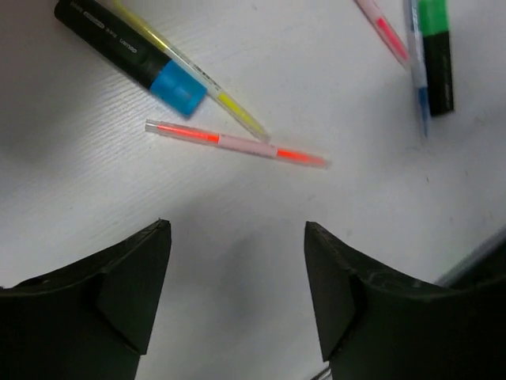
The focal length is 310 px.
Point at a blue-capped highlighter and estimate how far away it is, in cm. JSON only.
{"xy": [92, 21], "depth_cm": 19.8}
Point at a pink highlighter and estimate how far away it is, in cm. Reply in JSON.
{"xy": [390, 37], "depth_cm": 27.1}
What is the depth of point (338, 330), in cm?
9.0
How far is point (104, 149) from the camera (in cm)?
22.1
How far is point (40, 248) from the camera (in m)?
0.217
